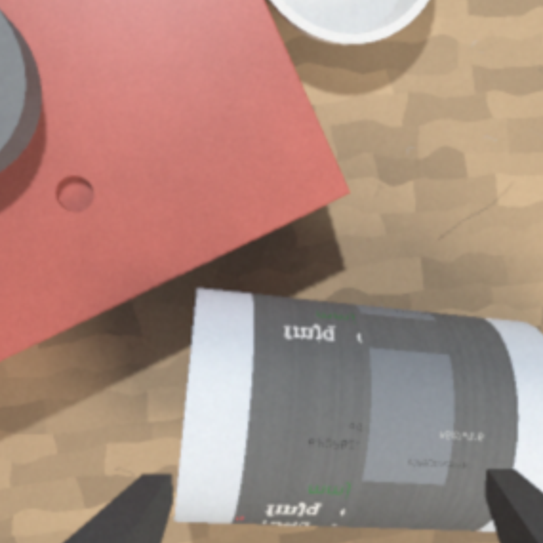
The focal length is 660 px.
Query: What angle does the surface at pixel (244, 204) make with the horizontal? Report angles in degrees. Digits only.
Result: 0
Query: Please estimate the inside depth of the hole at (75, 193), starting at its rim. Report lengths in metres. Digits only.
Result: 0.003
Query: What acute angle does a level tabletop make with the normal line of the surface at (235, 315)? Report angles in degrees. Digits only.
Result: 28
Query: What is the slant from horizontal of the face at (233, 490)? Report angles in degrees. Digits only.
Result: 25
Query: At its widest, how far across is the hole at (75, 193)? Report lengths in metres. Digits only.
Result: 0.009
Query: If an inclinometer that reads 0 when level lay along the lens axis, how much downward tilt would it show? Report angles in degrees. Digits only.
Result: 83
